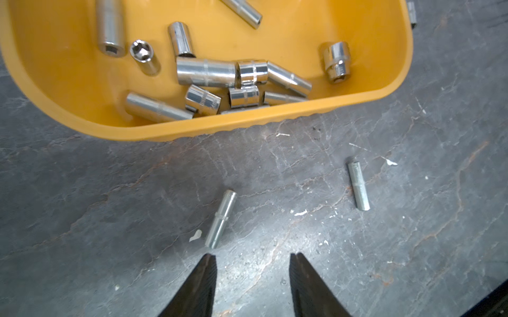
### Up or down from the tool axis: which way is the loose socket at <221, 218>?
Go down.

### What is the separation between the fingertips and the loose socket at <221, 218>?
0.066 m away.

